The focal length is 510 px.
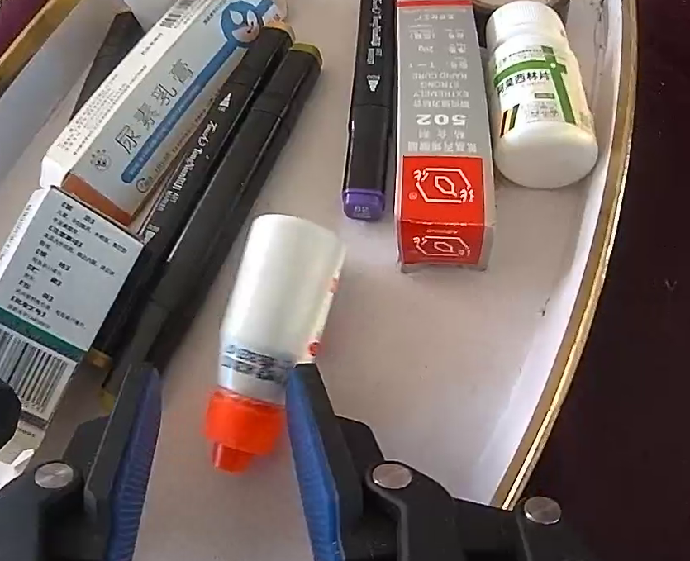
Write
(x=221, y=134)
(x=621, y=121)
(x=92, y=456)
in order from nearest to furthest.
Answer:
(x=92, y=456) < (x=621, y=121) < (x=221, y=134)

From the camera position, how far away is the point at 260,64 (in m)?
0.172

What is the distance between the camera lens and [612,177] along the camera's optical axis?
11.6 centimetres

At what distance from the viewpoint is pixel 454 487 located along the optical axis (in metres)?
0.130

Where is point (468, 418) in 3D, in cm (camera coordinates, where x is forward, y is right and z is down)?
(13.5, 3.6, 3.8)

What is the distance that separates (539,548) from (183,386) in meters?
0.116

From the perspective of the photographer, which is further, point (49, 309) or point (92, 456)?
point (49, 309)

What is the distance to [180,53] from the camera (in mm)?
167

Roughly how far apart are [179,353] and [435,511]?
10.4 centimetres

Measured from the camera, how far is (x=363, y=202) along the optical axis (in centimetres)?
14.9

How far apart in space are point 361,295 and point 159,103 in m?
0.099

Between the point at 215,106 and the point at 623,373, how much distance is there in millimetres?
160

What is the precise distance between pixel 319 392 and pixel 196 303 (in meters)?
0.064

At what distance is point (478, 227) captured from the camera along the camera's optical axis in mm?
126

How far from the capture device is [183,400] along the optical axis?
0.147 m

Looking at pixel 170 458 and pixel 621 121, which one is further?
pixel 170 458

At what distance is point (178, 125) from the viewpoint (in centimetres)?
17.3

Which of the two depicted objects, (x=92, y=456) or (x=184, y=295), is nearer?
(x=92, y=456)

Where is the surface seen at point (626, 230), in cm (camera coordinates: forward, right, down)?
(15.0, 9.5, -1.4)

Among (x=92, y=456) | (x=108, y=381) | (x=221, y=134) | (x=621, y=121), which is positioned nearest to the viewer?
(x=92, y=456)

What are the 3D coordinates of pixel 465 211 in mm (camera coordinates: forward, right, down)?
(127, 31, -17)

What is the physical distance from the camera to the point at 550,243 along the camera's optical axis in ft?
0.485

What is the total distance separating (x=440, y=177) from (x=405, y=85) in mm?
33
